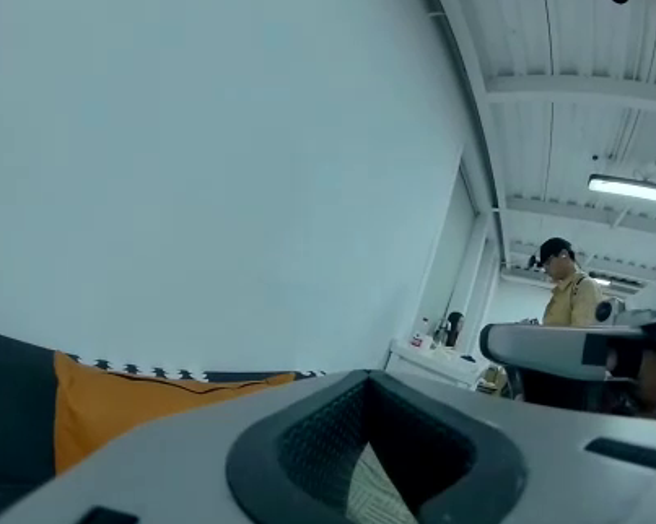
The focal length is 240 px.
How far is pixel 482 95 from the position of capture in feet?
4.376

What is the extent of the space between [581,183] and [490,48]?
71.55 inches

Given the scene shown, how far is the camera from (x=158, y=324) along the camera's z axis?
0.522m

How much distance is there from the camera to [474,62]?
1.127m

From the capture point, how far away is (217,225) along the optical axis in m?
0.588

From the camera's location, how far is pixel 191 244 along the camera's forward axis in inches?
21.73

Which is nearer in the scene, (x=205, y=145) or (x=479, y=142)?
(x=205, y=145)

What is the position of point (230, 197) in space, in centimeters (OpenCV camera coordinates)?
(-24.8, -15.9, 59.4)

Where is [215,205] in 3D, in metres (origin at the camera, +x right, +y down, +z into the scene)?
(-0.277, -0.135, 0.574)

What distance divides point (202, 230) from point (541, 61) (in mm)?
2153

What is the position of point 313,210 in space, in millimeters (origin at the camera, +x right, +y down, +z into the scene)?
(-50, -167, 787)

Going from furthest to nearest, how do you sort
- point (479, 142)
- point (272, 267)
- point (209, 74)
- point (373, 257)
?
1. point (479, 142)
2. point (373, 257)
3. point (272, 267)
4. point (209, 74)

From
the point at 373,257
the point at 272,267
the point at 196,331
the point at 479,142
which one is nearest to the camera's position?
the point at 196,331

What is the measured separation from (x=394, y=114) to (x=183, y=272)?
3.410 feet

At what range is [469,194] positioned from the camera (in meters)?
2.550

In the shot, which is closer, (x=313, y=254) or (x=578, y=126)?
(x=313, y=254)

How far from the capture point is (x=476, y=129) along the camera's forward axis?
184.1cm

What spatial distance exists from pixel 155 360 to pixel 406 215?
3.867ft

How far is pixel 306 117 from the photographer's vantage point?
0.687m

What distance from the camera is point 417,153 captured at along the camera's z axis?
1187mm

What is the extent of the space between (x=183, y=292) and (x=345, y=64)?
0.893 meters

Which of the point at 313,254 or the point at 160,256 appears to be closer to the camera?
the point at 160,256

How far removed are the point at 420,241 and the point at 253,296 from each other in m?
1.068
